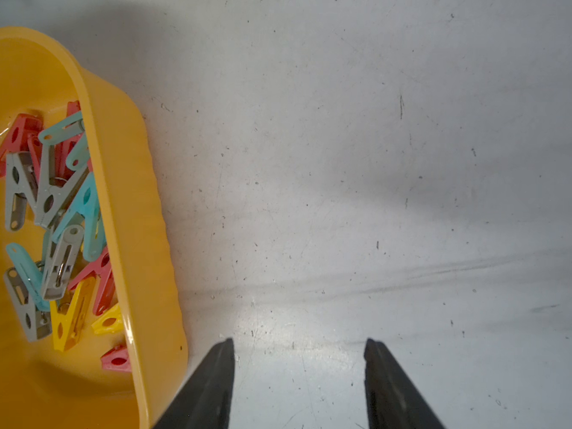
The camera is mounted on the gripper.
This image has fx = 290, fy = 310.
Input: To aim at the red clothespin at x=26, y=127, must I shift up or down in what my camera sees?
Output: Up.
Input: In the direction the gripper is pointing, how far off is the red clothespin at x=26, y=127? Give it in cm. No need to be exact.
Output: 15 cm.
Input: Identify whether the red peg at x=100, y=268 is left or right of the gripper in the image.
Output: Left.
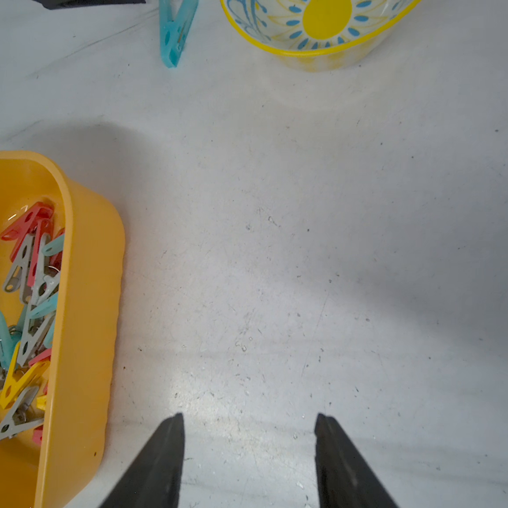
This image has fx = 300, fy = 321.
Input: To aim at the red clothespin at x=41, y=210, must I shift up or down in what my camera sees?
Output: Up.
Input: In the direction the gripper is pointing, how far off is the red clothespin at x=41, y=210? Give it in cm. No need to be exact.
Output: 19 cm.
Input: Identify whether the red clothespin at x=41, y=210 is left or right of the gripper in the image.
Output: Left.
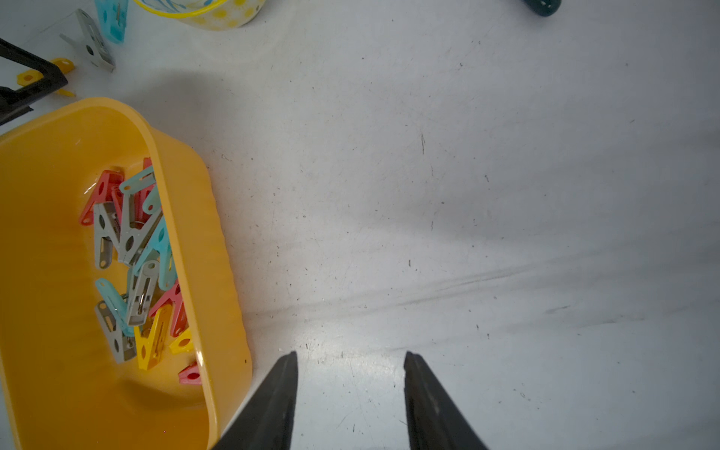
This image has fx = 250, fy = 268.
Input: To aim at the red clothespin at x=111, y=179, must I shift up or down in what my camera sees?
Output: Up.
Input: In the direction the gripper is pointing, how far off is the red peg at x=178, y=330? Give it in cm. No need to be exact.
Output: 9 cm.
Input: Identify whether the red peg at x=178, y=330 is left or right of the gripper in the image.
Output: Left.
